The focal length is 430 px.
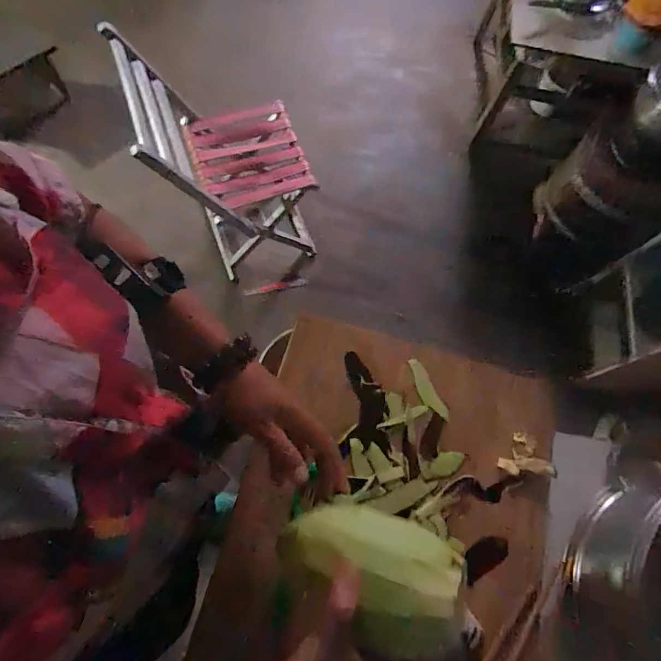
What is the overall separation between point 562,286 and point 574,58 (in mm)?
742

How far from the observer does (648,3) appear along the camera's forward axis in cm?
120.9

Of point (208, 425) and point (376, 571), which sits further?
point (208, 425)

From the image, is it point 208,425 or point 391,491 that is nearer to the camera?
point 208,425

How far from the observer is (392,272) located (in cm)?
168.8

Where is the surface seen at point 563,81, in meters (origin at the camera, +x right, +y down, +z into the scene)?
(0.804, -0.861, 1.477)

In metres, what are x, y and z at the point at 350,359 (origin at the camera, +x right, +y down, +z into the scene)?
(0.026, 0.038, 0.581)

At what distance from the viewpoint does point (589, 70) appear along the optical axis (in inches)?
55.22

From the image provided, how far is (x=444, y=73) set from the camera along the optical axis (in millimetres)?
1843

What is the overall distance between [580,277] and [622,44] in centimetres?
71.5

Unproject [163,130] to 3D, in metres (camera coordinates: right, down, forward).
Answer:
(-0.440, -0.526, 1.087)

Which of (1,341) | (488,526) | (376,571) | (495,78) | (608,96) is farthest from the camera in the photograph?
(495,78)

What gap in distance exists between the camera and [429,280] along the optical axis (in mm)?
1630

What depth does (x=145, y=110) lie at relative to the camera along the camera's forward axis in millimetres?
1032

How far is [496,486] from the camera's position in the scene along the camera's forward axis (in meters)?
0.535

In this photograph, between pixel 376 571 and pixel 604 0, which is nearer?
pixel 376 571

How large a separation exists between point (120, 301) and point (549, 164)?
1.744 meters

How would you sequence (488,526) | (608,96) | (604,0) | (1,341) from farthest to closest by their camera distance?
(608,96) → (604,0) → (488,526) → (1,341)

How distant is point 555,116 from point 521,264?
1.804 ft

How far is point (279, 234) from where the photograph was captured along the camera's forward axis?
4.854 feet

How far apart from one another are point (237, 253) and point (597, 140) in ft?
4.156

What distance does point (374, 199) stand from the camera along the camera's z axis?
70.70 inches

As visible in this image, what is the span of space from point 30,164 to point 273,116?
1126 millimetres
